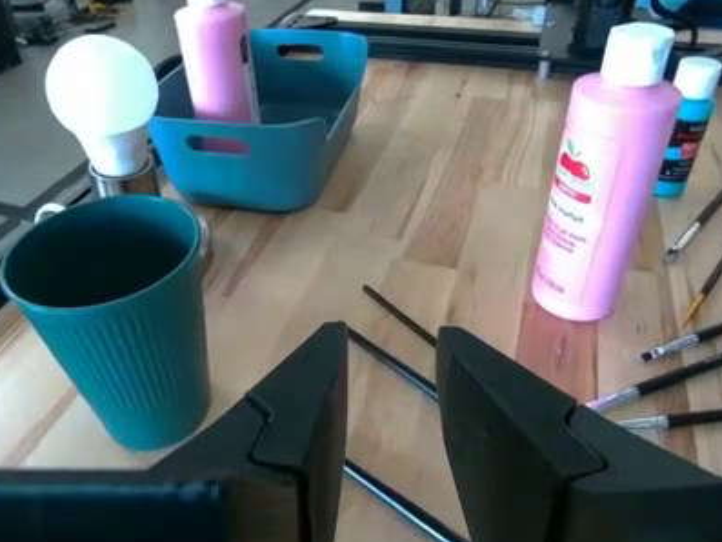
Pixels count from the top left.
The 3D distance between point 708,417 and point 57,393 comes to 0.337 meters.
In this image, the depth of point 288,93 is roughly 0.586 meters.
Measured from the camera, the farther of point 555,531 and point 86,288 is point 86,288.
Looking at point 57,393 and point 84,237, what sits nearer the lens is point 84,237.
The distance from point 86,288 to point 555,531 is 0.268 meters.
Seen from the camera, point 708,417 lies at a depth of 0.294 meters.
